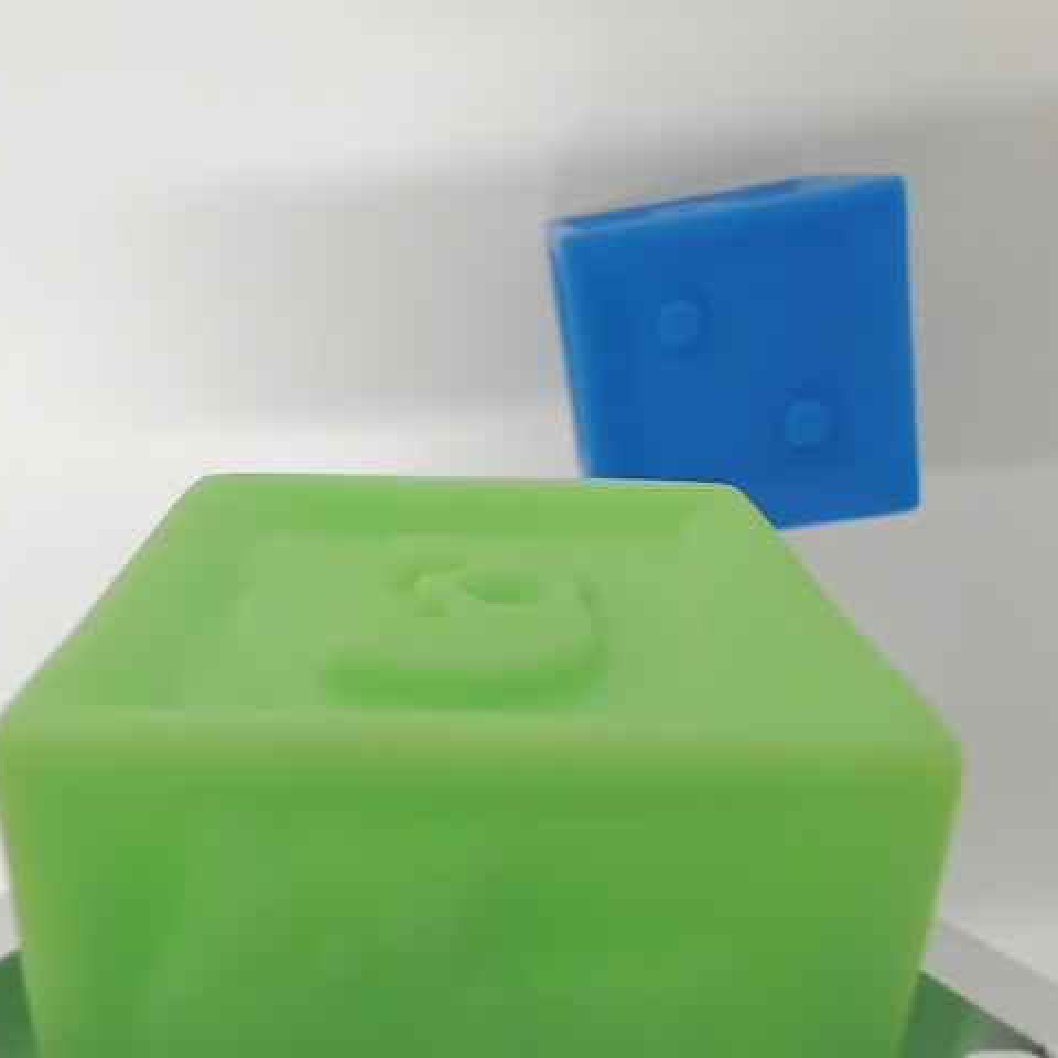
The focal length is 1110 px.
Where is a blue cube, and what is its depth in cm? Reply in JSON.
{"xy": [735, 325], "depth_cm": 18.3}
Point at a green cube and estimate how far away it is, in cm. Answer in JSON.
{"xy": [402, 765], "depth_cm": 7.2}
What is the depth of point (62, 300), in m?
0.232
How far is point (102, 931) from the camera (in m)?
0.077
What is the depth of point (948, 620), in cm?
25.0
